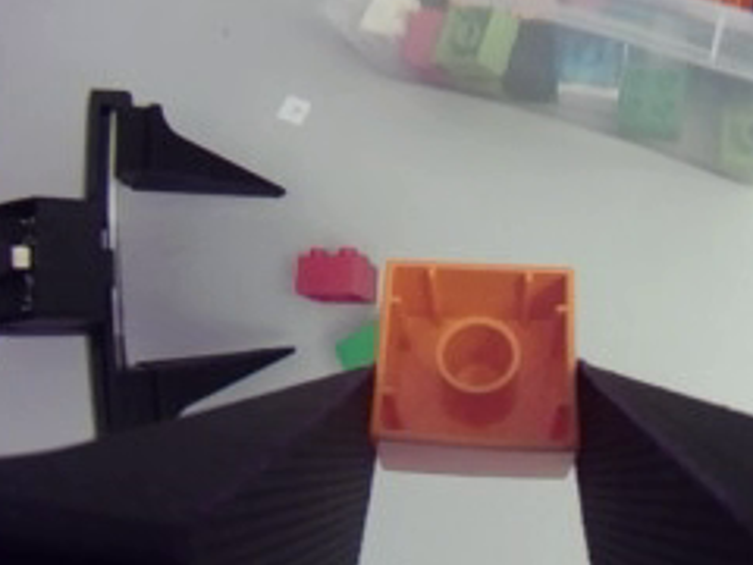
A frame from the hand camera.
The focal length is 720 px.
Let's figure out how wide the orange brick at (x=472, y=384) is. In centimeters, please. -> Best guess: 2.8cm.
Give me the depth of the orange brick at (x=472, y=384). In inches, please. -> Roughly 4.0in.
